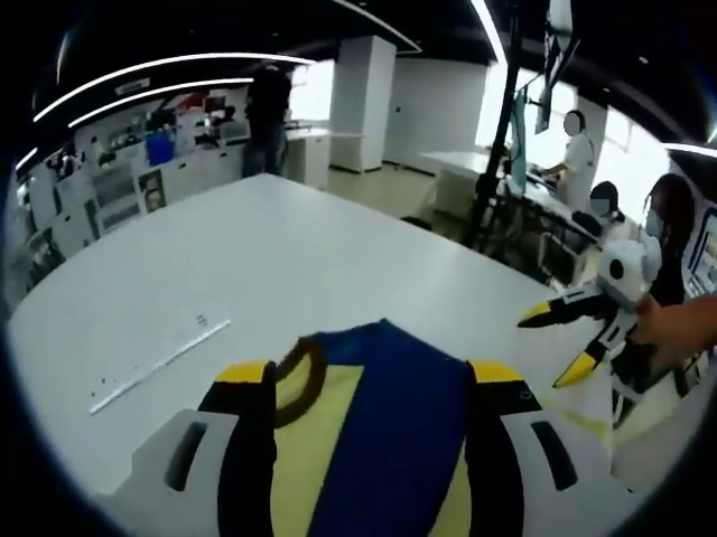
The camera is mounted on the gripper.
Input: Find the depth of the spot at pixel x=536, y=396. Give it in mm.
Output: That's 211 millimetres.
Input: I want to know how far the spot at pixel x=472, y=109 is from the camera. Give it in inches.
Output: Around 130 inches.
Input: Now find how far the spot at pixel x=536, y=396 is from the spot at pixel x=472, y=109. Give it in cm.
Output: approx 457 centimetres
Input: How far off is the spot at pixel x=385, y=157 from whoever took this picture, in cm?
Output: Close to 461 centimetres.
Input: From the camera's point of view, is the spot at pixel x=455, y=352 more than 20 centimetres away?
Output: Yes
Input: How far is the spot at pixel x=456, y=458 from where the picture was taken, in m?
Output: Close to 0.16 metres.
